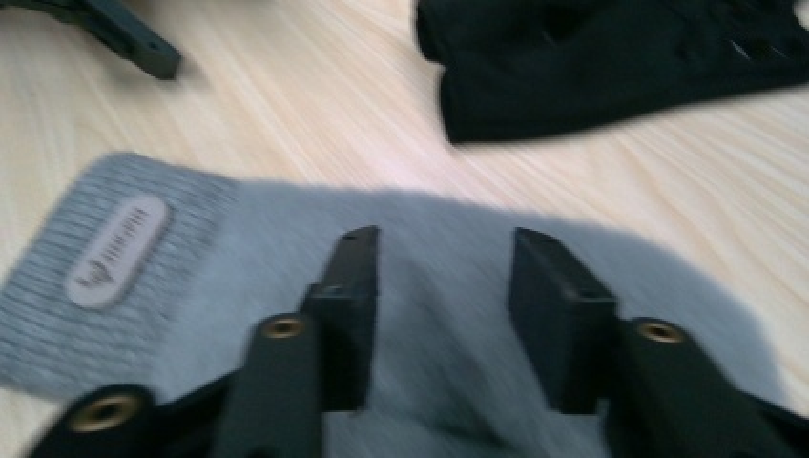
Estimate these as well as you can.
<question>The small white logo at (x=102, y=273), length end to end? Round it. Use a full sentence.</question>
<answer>Along its longest axis, the small white logo at (x=102, y=273) measures 0.05m.</answer>
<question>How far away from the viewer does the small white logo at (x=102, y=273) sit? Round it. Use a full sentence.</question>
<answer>The camera is separated from the small white logo at (x=102, y=273) by 0.15m.</answer>
